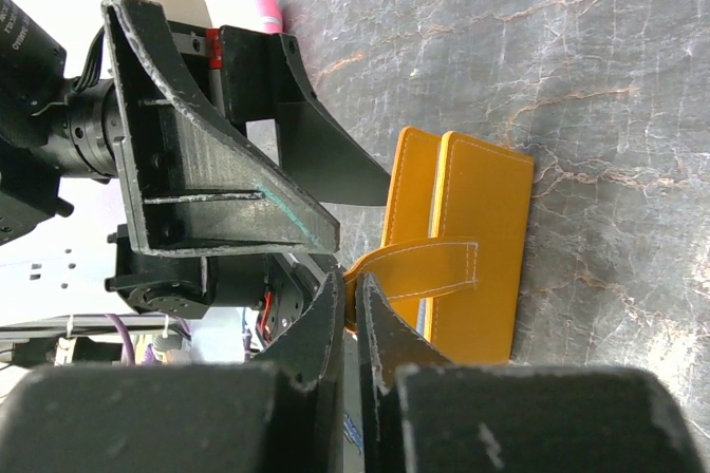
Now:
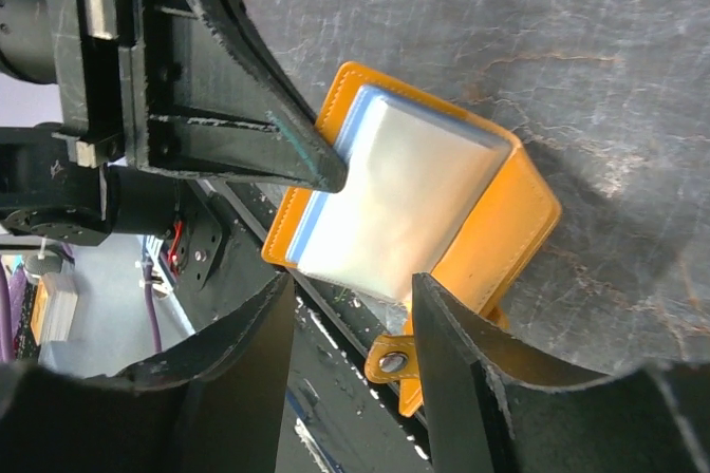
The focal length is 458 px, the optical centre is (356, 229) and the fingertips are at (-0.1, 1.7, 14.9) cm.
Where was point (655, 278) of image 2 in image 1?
[707, 302]
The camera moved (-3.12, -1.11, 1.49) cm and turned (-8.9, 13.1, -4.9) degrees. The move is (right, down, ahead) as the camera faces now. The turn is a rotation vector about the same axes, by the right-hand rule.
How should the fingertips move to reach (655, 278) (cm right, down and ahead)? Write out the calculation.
Match in image 1: (707, 302)
Lens distortion: small
Corrected for the turn = (707, 302) rotated by (8.9, -13.1, 4.9) degrees = (556, 247)
Disparity in x = 556 - 655 = -99 px
Pixels from centre = 556 - 356 = 200 px
Depth = (focal length * move right - pixels from centre * move ahead) / disparity = (458 * (-3.12) - 200 * 1.49) / (-99) = (-1428.96 - 298) / (-99) = -1726.96 / (-99) = 17.4 cm
Right of the camera = (x - centre x) * depth / focal length = (655 - 356) * 17.4 / 458 = 11.4 cm
Down from the camera = (y - centre y) * depth / focal length = (278 - 229) * 17.4 / 458 = 1.9 cm
From the fingertips = (right, down, depth) - fingertips = (11.4, 1.9, 17.4) - (-0.1, 1.7, 14.9) = (11.5, 0.2, 2.5) cm
Between the fingers? no
